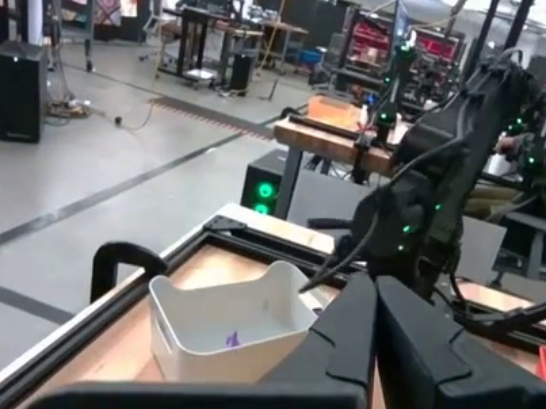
Operator: how much further back is the point at (76, 337) compared to the point at (435, 359)
Robot: 0.46 m.
Operator: Seen from the camera, which is farther off, the point at (18, 207) or the point at (76, 20)?
Robot: The point at (76, 20).
Operator: Figure out the depth difference between the point at (298, 57) and the closer point at (94, 346)
Robot: 4.98 m.
Operator: i need the depth for the point at (2, 233)
Robot: 2.24 m.
